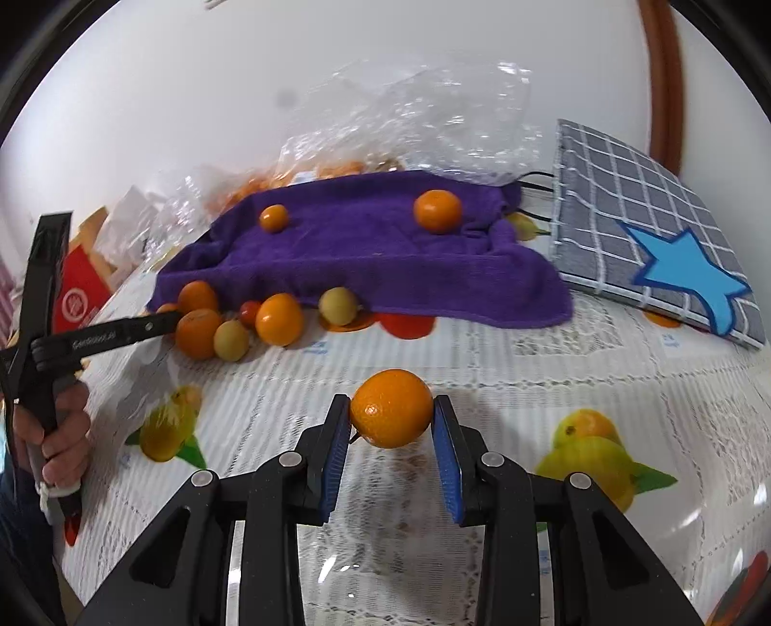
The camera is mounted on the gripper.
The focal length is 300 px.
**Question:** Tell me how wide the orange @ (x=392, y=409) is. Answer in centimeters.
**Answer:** Around 3.1 cm across.

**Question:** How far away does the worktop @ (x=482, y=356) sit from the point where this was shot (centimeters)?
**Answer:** It's 16.4 cm away.

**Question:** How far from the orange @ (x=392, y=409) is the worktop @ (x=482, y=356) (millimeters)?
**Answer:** Straight line: 81 mm.

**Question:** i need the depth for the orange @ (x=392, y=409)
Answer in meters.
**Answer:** The orange @ (x=392, y=409) sits about 0.103 m away.

